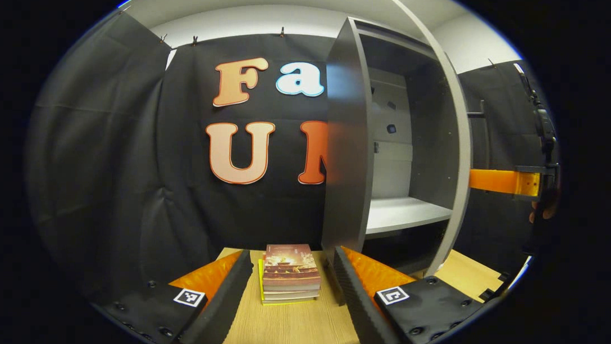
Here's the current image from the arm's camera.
<question>In this image, is the open cabinet at 397,151 over 98 cm away from the camera? Answer yes or no.</question>
<answer>no</answer>
<question>Checking: how far is the point at 261,126 from my camera right now? Round it.</question>
<answer>about 77 cm</answer>
<question>please estimate depth for the point at 276,258
Round it.</question>
<answer>about 55 cm</answer>
<question>What's the range from the camera to the point at 285,97? Round it.</question>
<answer>about 79 cm</answer>
<question>Need depth of the point at 383,234 from the camera. Round it.</question>
<answer>about 67 cm</answer>
<question>The point at 204,120 — depth? Round it.</question>
<answer>about 75 cm</answer>
<question>Tell me how far into the scene the point at 164,146 sits, measured from the camera. Round it.</question>
<answer>about 67 cm</answer>
<question>does the point at 255,209 exceed 130 cm in distance from the camera
Answer yes or no.</question>
<answer>no</answer>
